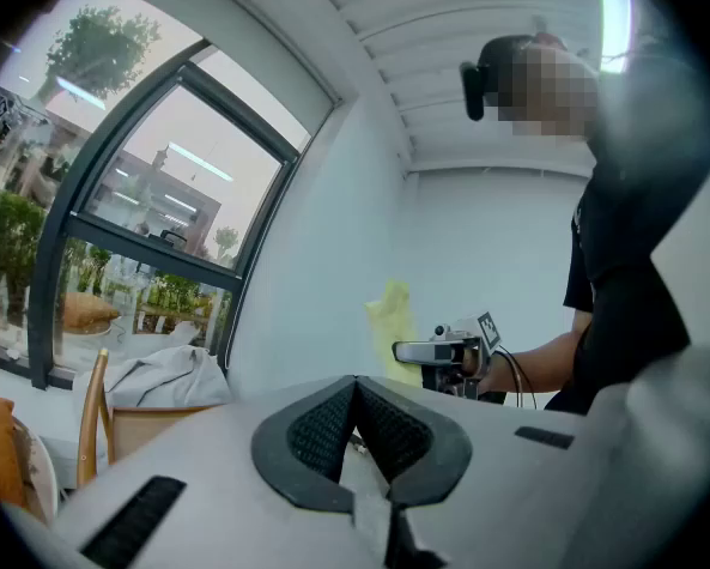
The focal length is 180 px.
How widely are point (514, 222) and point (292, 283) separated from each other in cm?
173.4

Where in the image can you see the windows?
[156,225]

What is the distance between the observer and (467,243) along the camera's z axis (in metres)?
1.343

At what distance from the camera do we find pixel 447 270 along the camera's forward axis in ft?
4.496

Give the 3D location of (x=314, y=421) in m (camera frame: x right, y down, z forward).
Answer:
(-0.018, 0.060, 0.066)

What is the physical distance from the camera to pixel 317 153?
91.6 cm

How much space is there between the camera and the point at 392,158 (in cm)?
146.7

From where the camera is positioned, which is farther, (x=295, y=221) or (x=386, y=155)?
(x=386, y=155)

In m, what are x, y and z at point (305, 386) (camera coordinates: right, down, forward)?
(-0.027, 0.056, 0.089)

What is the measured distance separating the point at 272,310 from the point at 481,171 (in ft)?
7.033

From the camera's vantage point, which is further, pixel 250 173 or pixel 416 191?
pixel 416 191

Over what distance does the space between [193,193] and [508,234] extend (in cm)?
205.6

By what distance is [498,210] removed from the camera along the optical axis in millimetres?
1276

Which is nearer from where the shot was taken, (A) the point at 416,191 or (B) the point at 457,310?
(B) the point at 457,310

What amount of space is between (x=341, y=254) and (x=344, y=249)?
39mm

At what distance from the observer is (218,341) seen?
840mm

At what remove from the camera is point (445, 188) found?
1.566 meters

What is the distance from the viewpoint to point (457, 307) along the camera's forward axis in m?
1.256
